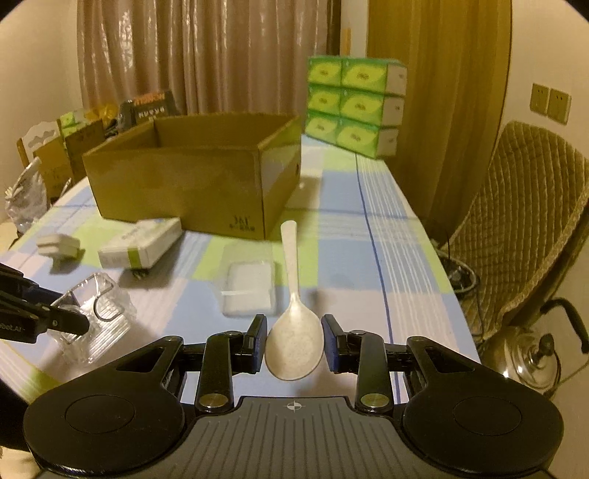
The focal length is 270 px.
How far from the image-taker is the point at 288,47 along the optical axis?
3.616 feet

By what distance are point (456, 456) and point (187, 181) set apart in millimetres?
359

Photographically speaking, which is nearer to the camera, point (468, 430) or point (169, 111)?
point (468, 430)

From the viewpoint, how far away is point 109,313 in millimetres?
198

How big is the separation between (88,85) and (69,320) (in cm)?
183.7

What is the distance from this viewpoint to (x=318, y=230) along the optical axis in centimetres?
38.1

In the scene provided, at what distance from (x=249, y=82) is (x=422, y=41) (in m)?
0.991

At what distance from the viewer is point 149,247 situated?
270mm

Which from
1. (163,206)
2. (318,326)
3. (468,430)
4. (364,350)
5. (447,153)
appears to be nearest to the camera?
(468,430)

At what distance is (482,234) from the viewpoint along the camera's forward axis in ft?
2.181

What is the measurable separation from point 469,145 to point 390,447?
0.907 metres

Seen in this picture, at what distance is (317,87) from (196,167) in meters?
0.485

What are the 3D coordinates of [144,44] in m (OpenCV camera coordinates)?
(-0.804, -1.156, 1.016)

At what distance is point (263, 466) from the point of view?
1.52 inches

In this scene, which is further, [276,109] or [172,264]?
[276,109]

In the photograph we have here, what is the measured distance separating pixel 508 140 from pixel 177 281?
0.824 metres

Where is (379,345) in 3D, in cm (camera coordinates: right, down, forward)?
(2.9, 3.0, 8.3)

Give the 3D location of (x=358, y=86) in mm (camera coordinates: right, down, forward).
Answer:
(152, -383, 527)

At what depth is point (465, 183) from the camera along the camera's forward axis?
749 mm

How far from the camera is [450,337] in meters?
0.235

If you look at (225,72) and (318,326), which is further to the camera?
(225,72)

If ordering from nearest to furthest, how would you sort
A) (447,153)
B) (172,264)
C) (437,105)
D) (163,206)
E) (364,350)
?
1. (364,350)
2. (172,264)
3. (163,206)
4. (437,105)
5. (447,153)

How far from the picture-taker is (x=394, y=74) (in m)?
0.474
